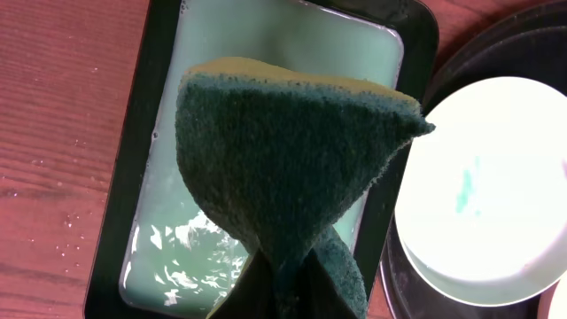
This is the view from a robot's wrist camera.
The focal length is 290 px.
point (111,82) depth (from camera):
8.2 inches.
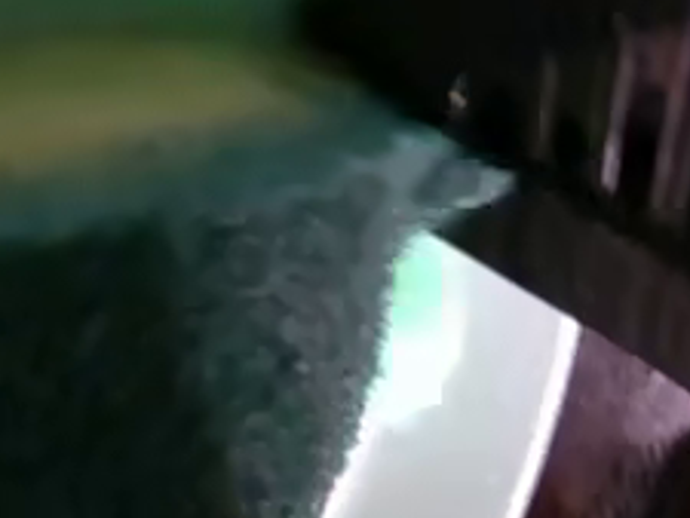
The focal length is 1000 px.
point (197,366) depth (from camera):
2.8 inches.
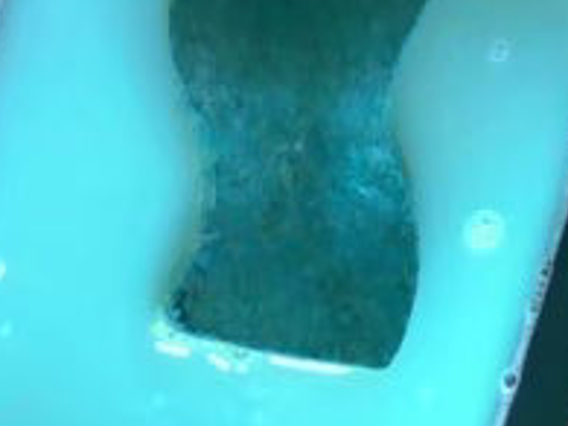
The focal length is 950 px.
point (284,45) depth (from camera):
10.7 inches.
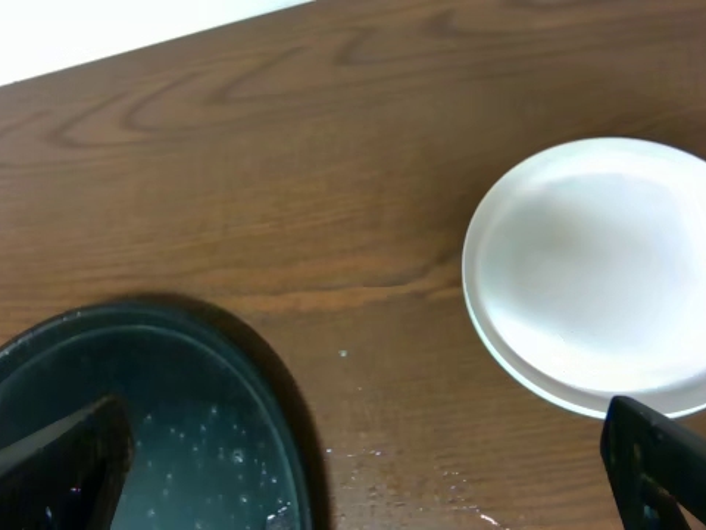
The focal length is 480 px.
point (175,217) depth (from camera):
17.3 inches.
